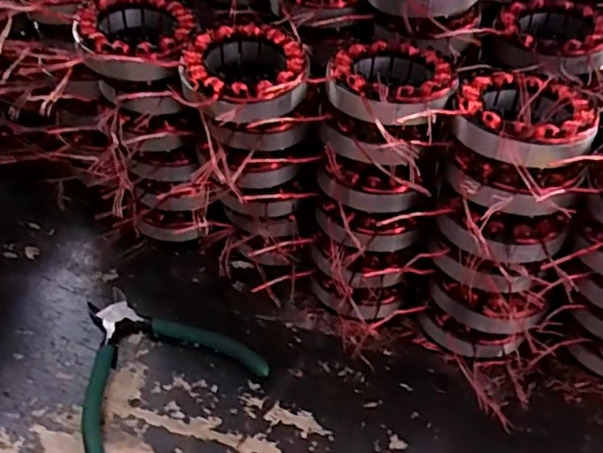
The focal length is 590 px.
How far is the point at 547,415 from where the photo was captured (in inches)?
16.51

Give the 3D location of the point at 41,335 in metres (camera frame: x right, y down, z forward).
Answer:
(-0.199, 0.083, 0.453)

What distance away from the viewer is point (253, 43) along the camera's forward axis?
42.9 cm

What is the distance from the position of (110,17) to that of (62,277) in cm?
21.5

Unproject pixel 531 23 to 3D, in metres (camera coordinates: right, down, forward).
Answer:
(0.184, -0.162, 0.473)

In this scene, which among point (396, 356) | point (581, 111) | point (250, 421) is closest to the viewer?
point (581, 111)

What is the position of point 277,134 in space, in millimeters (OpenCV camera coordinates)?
(-17, -65, 419)

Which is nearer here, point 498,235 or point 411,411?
point 498,235

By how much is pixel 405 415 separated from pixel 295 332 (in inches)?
4.15

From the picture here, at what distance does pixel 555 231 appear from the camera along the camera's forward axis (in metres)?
0.38

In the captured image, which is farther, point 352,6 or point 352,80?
point 352,6

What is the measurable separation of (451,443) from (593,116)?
23.1cm

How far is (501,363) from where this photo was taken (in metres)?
0.45

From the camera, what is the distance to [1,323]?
462 mm

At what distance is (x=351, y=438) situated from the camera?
15.84 inches

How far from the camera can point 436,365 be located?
1.463 feet

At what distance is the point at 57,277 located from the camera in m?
0.50

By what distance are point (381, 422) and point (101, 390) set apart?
19.8cm

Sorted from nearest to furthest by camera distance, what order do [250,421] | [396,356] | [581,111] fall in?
[581,111], [250,421], [396,356]

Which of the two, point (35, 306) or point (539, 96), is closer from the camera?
point (539, 96)

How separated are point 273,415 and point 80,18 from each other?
311 mm

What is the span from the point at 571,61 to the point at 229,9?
278mm

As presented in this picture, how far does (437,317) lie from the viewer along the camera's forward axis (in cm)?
44.7
